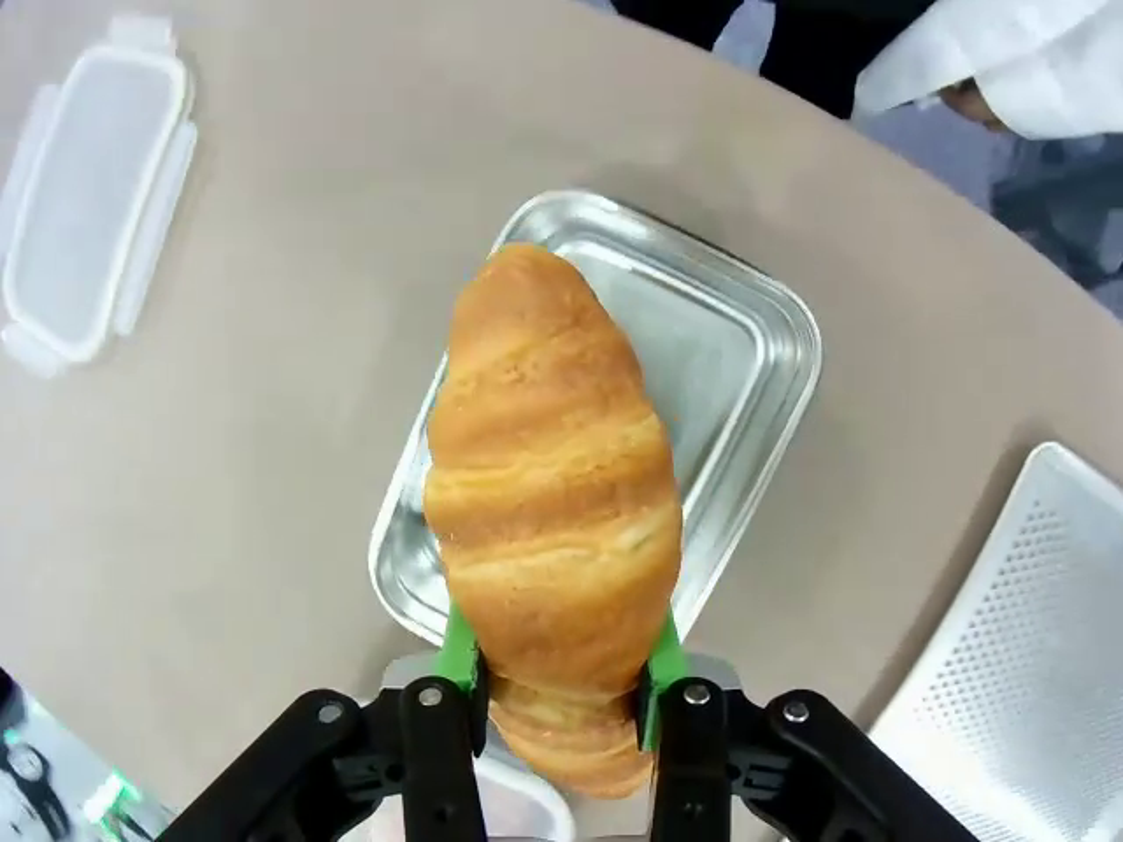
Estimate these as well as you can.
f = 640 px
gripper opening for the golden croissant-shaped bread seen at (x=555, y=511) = 4.9 cm
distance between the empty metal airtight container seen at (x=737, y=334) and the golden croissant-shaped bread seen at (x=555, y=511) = 18.3 cm
